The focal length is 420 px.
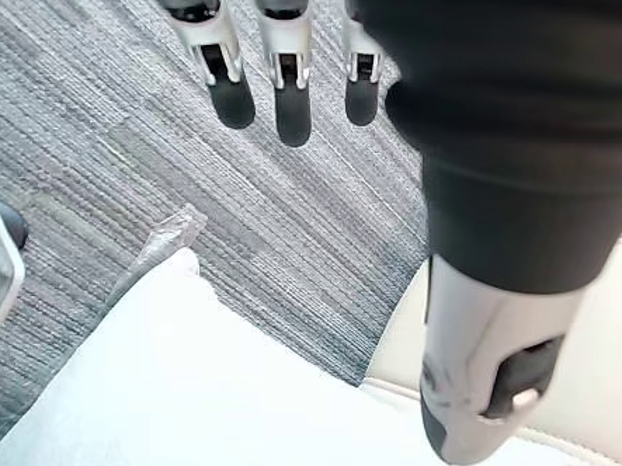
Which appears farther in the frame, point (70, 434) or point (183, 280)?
point (183, 280)

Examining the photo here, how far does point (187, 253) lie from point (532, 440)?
0.353m

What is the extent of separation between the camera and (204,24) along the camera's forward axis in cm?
13.0

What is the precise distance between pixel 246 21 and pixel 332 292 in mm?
350

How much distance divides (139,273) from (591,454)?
40.1cm

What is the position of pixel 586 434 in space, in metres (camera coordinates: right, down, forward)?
(0.186, 0.137, 0.273)

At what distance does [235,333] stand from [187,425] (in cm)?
7.7

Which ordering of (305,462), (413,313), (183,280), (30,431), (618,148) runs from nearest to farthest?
1. (618,148)
2. (305,462)
3. (30,431)
4. (183,280)
5. (413,313)

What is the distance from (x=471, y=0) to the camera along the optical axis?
4.8 centimetres

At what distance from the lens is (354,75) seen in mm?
166

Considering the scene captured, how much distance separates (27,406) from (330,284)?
1.025ft

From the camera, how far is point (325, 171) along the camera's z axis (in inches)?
22.38

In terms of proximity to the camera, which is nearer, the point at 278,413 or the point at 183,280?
the point at 278,413

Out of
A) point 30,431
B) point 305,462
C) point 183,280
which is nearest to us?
point 305,462

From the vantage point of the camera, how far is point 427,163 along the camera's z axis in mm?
67

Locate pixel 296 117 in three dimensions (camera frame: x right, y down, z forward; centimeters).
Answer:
(-0.5, -5.0, 18.3)

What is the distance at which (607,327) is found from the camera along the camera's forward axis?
0.311 metres

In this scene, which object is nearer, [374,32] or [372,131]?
[374,32]

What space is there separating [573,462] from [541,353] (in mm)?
264

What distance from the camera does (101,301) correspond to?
41.8 cm

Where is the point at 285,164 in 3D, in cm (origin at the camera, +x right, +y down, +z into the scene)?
(-3.0, -8.6, 54.0)

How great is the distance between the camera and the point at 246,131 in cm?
51.6

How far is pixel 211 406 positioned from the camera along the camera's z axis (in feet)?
0.931
